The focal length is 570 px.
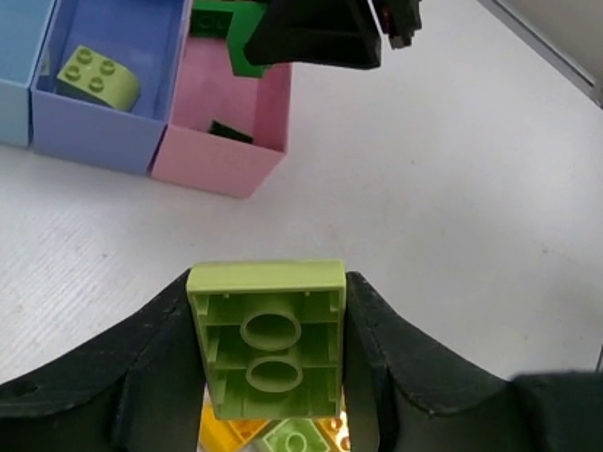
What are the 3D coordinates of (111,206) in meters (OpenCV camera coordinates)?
(-0.123, -0.013, 0.369)

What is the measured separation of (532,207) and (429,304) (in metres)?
0.162

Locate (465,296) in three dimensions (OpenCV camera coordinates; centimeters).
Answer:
(13.1, 5.7, 45.9)

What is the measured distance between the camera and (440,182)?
0.493 m

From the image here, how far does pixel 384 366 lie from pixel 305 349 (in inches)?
2.09

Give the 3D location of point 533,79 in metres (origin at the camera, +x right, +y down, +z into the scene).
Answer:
(0.245, -0.155, 0.601)

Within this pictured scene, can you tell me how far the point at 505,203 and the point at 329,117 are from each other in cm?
18.2

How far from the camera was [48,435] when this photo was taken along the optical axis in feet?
0.171

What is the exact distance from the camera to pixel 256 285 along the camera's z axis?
0.377 feet

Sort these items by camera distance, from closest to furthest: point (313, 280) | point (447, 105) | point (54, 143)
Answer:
point (313, 280)
point (54, 143)
point (447, 105)

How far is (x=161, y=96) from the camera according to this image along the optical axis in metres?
0.375

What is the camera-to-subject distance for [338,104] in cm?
47.8

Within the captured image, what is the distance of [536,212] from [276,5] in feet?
1.145

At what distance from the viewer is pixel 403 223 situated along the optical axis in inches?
18.11

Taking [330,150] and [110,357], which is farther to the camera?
[330,150]

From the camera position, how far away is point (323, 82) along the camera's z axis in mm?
480

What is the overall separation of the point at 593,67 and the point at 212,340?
27.56 inches

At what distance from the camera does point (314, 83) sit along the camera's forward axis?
476 millimetres

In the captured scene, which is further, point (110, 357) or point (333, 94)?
point (333, 94)

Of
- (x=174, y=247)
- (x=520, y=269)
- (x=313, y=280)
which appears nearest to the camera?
(x=313, y=280)

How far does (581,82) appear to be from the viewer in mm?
660

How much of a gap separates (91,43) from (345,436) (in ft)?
1.049

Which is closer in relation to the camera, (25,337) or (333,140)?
(25,337)
